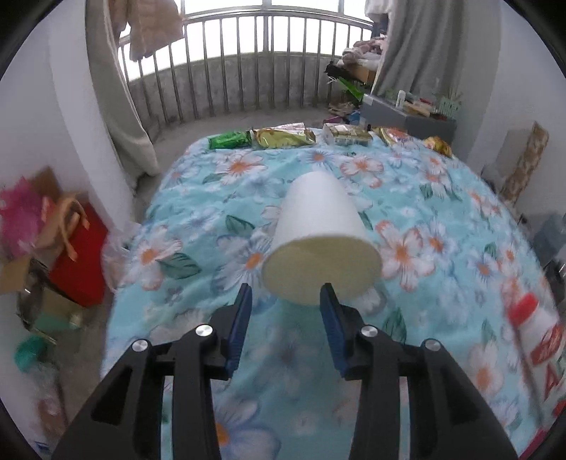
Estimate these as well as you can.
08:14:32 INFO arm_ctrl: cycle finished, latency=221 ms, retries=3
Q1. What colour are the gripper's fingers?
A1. Black

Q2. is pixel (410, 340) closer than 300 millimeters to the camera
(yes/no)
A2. yes

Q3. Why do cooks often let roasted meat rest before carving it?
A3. Resting helps the meat keep more of its juices when it is cut.

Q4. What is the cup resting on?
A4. A flowered cloth

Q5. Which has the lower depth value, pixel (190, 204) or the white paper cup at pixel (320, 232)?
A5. That's the white paper cup at pixel (320, 232).

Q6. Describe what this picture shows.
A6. A black two-fingered gripper is in front of a cup lying on its side on a floral cloth, with snack packets, curtains and a railed window area behind.

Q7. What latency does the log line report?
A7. 221 ms

